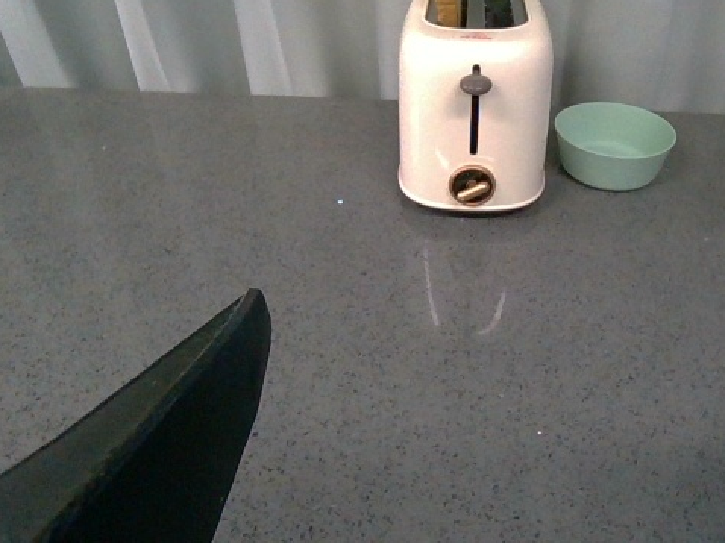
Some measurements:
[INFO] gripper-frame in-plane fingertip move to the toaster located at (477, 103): right 1.2 cm, down 11.2 cm
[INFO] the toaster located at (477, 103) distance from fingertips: 38.4 cm
